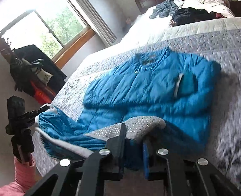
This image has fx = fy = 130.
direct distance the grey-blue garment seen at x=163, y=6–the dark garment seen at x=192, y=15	160.1 centimeters
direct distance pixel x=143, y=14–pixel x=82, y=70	213.0 centimeters
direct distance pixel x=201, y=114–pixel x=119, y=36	271.5 centimeters
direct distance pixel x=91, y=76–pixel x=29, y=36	155.7 centimeters
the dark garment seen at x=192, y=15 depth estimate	62.4 centimeters
